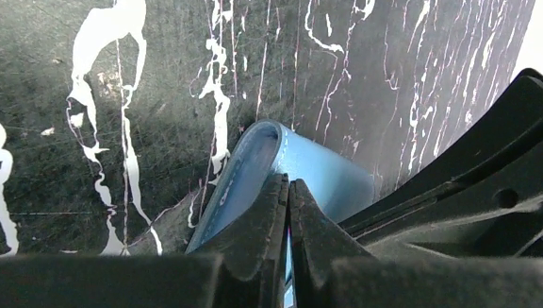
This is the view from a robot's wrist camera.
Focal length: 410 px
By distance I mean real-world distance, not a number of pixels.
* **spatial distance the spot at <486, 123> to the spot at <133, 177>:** 14.8 centimeters
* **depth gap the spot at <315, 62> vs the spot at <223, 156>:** 2.4 centimeters
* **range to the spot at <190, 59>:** 12.3 centimeters
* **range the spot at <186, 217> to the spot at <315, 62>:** 8.4 centimeters
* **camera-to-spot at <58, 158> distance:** 10.3 centimeters
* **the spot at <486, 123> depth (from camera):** 17.6 centimeters
